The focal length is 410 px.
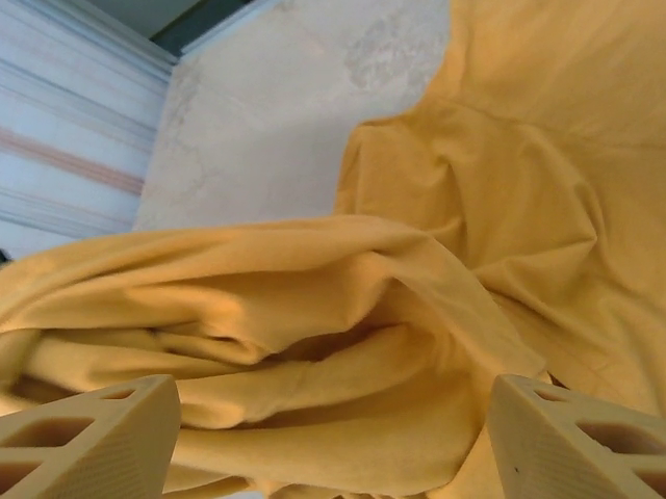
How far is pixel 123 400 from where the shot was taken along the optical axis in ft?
0.243

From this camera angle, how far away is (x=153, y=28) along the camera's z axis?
309.1 cm

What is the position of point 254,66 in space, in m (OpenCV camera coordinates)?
(-0.105, -0.251, 0.565)

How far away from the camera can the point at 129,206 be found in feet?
2.515

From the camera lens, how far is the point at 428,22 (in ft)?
1.221

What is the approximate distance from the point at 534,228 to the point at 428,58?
0.191 m

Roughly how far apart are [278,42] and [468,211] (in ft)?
1.279

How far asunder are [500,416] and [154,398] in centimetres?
7.0

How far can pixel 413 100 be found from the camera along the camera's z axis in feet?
1.186

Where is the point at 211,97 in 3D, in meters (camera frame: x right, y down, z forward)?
(-0.183, -0.230, 0.627)

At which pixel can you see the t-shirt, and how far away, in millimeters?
(364, 312), 156 millimeters

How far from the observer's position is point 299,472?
5.94 inches

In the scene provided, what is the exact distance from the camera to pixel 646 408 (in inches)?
7.91

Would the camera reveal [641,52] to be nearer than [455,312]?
No

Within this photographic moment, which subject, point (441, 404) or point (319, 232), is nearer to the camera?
point (319, 232)

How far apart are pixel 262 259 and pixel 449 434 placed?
11.2 cm

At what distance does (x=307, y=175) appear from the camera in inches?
17.05

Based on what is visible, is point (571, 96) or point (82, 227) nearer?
point (571, 96)
